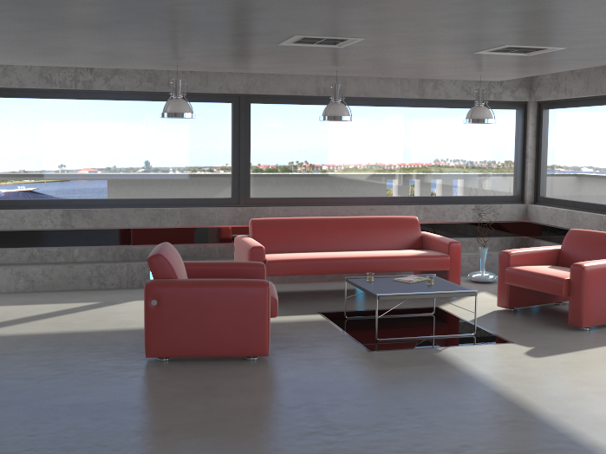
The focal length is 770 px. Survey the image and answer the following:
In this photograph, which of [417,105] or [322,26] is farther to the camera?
[417,105]

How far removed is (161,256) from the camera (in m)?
6.46

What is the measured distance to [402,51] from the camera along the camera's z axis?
6.81 m

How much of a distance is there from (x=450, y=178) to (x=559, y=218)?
1594mm

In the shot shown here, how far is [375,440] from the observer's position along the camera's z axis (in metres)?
4.76

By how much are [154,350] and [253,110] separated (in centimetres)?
469

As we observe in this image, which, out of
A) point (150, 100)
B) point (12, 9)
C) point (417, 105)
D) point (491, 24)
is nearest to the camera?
point (12, 9)

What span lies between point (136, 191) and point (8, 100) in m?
1.92

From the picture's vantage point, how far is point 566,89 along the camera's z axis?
10.3 m

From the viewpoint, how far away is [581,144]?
1029cm

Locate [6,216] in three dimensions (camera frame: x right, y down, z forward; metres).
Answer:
(-3.65, -0.13, 9.41)

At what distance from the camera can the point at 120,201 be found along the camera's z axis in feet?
32.3

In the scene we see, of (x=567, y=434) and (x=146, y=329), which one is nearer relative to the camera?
(x=567, y=434)

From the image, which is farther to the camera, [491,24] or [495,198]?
[495,198]

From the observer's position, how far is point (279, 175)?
1041cm

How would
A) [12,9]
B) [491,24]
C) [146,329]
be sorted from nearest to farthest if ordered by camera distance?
[12,9]
[491,24]
[146,329]

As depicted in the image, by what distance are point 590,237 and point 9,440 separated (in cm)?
631

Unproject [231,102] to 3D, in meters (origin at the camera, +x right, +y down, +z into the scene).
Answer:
(-0.95, -1.64, 10.07)

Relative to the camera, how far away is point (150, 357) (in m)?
6.35

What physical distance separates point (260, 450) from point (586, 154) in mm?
7257

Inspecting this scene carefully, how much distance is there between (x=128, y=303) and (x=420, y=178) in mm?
4575

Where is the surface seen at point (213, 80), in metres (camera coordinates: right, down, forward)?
(-1.16, -1.90, 9.89)

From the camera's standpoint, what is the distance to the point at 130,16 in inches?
199
